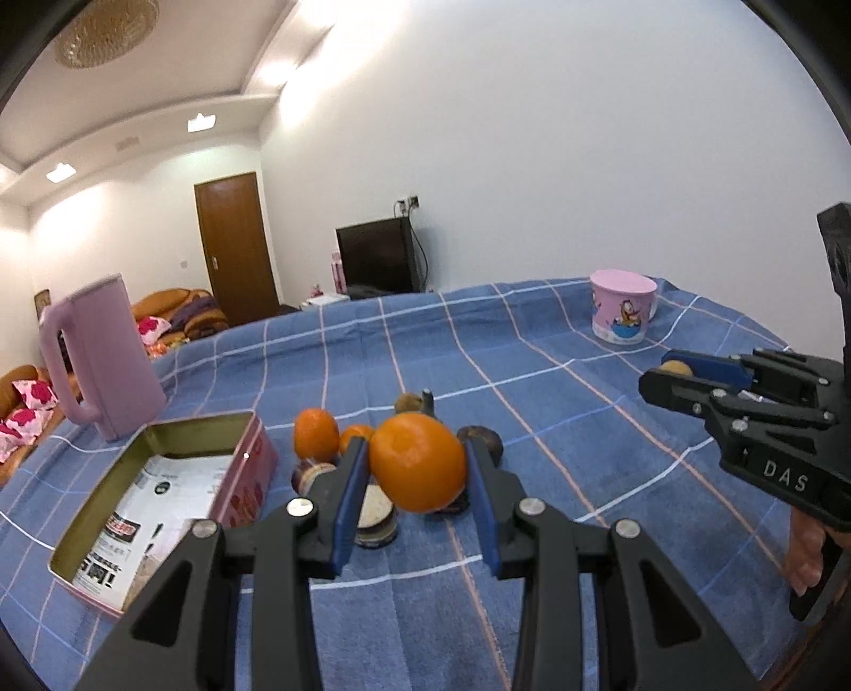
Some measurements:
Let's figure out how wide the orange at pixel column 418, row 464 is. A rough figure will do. The orange at pixel column 418, row 464: about 32 mm.
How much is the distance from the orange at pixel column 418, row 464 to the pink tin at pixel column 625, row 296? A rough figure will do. roughly 384 mm
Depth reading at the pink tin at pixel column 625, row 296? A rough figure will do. 351 mm or so.
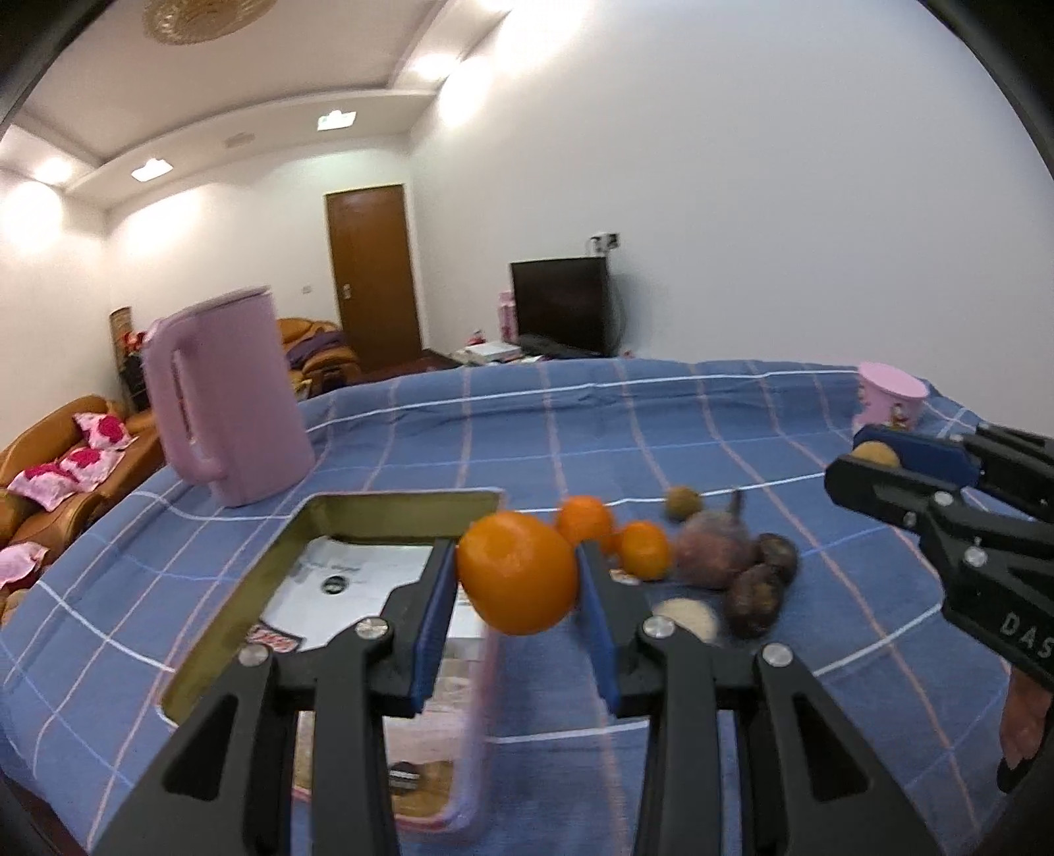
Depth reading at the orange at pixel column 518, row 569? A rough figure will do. 105 mm or so.
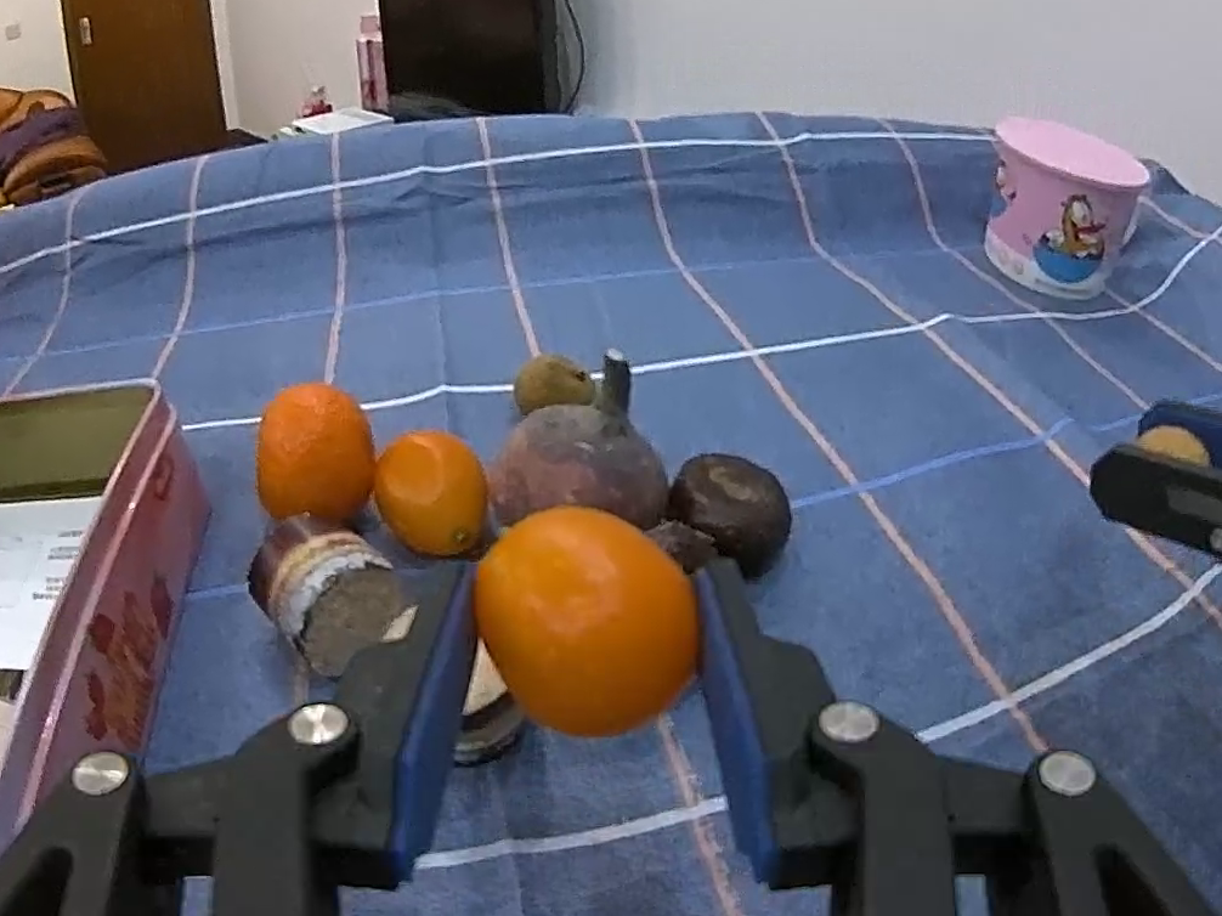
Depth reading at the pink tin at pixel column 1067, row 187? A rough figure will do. 333 mm or so.
